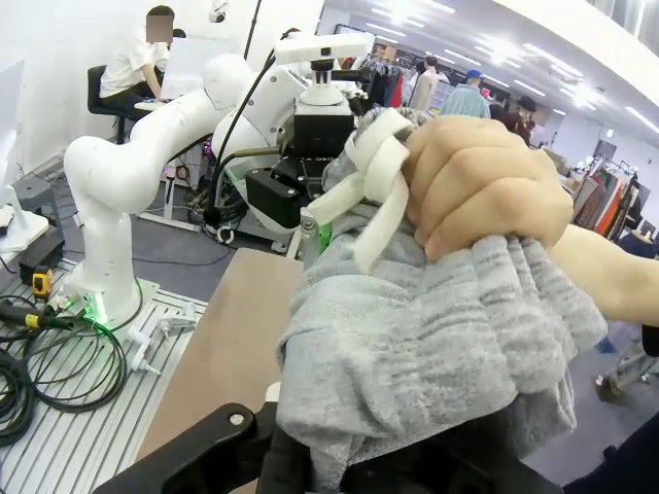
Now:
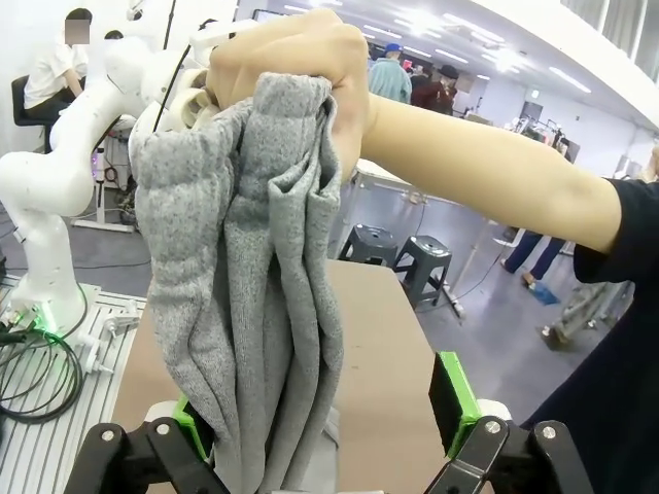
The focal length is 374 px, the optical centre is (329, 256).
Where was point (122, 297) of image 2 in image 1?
[180, 298]
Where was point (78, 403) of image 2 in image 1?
[118, 399]
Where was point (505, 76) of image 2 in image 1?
[581, 112]
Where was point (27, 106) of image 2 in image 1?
[102, 95]
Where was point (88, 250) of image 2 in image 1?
[151, 244]
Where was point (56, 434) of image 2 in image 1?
[89, 426]
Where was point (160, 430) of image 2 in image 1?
on the gripper
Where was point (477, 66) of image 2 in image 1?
[554, 100]
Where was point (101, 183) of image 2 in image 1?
[171, 180]
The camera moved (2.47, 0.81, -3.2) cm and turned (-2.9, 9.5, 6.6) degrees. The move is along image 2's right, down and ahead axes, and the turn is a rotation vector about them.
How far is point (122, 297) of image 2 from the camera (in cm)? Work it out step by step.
In image 1: (180, 298)
Lens distortion: too large to triangulate
Depth by eye ~ 84.7 cm
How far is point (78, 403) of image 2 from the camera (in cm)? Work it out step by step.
In image 1: (118, 399)
Lens distortion: too large to triangulate
Depth by eye ~ 56.6 cm
